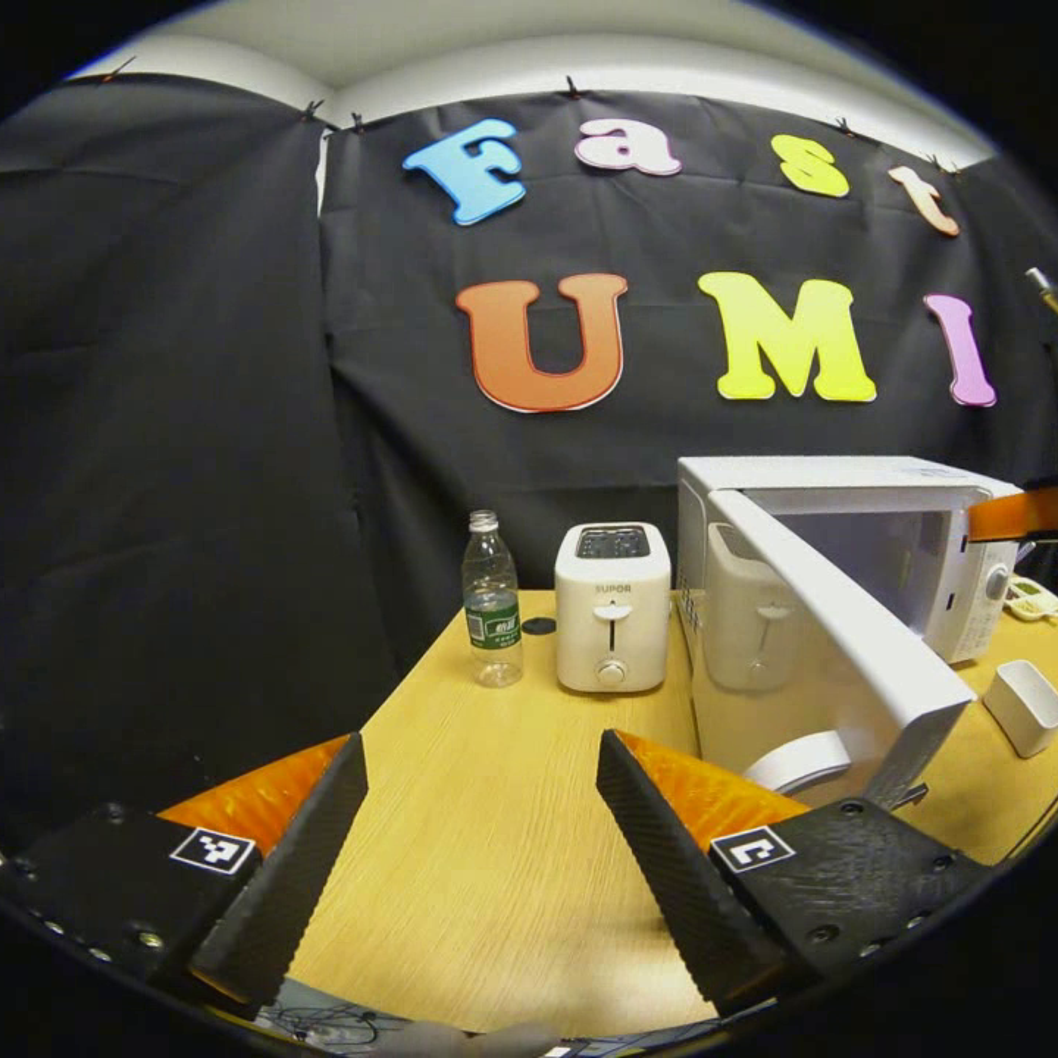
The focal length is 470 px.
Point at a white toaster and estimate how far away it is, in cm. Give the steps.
Pixel: (612, 556)
Endpoints: (557, 607), (669, 607)
Apparent size = 669 - 557 = 112 px
Physical size ≈ 11.2 cm
Distance = focal length * physical size / apparent size = 470 * 11.2 / 112 = 47.0 cm
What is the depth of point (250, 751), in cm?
66.6
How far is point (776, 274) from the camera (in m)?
0.643
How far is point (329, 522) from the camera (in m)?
0.784
